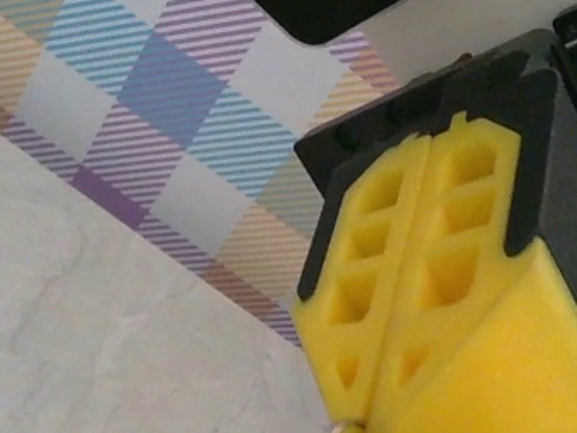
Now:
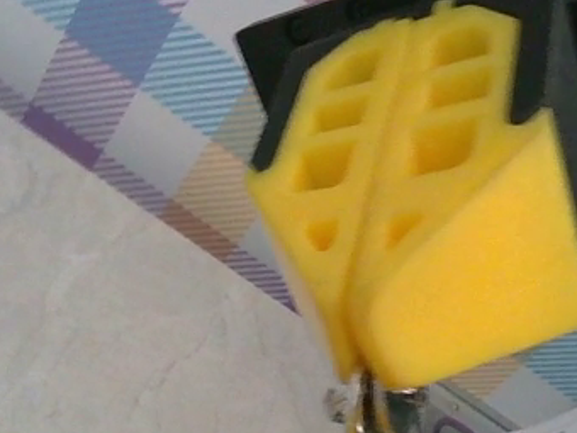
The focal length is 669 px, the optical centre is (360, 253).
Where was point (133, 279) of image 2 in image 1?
[178, 341]
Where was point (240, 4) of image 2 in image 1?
[285, 72]
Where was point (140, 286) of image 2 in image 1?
[185, 348]
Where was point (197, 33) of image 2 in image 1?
[244, 99]
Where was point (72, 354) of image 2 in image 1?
[120, 419]
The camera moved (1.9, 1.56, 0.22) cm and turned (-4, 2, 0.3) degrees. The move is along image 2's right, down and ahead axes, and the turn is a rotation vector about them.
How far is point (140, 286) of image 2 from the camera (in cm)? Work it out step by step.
Match in image 1: (185, 348)
Lens distortion: small
Without the rotation = (185, 348) rotated by (4, -2, -0.3) degrees = (162, 302)
Shift in x = 162 - 140 = 22 px
Pixels from centre = 162 - 360 = -198 px
Depth = (focal length * move right - pixels from centre * move ahead) / shift = (669 * 1.9 - (-198) * 0.22) / 22 = (1271.1 - (-43.56)) / 22 = 1314.66 / 22 = 59.8 cm
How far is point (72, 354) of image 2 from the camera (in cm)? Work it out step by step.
Match in image 1: (120, 419)
Lens distortion: small
Without the rotation = (120, 419) rotated by (4, -2, -0.3) degrees = (98, 373)
Shift in x = 98 - 72 = 26 px
Pixels from centre = 98 - 360 = -262 px
Depth = (focal length * move right - pixels from centre * move ahead) / shift = (669 * 1.9 - (-262) * 0.22) / 26 = (1271.1 - (-57.64)) / 26 = 1328.74 / 26 = 51.1 cm
